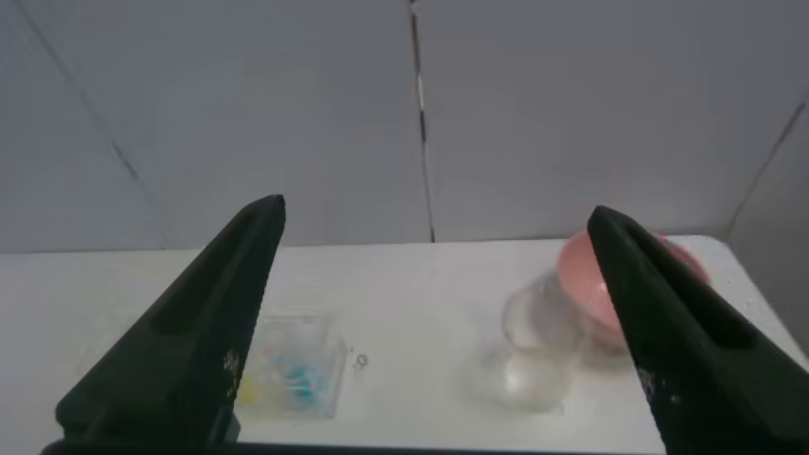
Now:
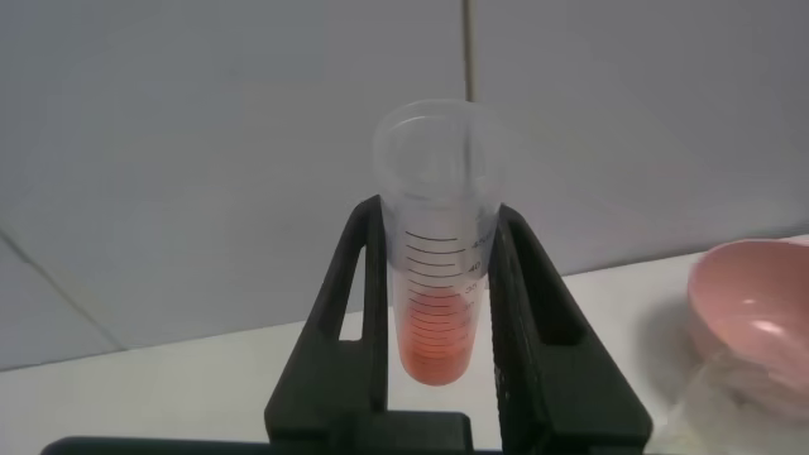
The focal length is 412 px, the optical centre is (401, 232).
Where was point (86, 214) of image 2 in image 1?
[166, 149]
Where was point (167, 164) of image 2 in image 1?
[217, 123]
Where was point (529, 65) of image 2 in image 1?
[452, 81]
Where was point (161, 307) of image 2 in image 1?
[206, 220]
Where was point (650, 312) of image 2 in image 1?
[546, 271]
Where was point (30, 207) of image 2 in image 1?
[134, 141]
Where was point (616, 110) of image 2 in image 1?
[519, 118]
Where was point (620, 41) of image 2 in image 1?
[515, 71]
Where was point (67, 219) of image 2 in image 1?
[154, 151]
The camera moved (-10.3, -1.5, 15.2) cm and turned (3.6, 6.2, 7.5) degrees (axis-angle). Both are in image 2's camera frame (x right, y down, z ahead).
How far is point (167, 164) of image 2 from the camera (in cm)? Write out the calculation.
Same point in image 1: (217, 123)
Lens distortion: small
With the camera's turn undone = (217, 123) rotated by (-3.6, -6.2, -7.5) degrees = (152, 174)
Shift in x = 152 - 167 = -15 px
Pixels from centre = 152 - 401 = -249 px
Depth = (focal length * move right - pixels from centre * move ahead) / shift = (412 * (-10.3) - (-249) * 15.2) / (-15) = (-4243.6 - (-3784.8)) / (-15) = -458.8 / (-15) = 30.6 cm
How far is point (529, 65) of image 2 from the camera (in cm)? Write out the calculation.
Same point in image 1: (452, 81)
Lens distortion: small
With the camera's turn undone = (452, 81) rotated by (-3.6, -6.2, -7.5) degrees = (389, 108)
Shift in x = 389 - 529 = -140 px
Pixels from centre = 389 - 401 = -12 px
Depth = (focal length * move right - pixels from centre * move ahead) / shift = (412 * (-10.3) - (-12) * 15.2) / (-140) = (-4243.6 - (-182.4)) / (-140) = -4061.2 / (-140) = 29.0 cm
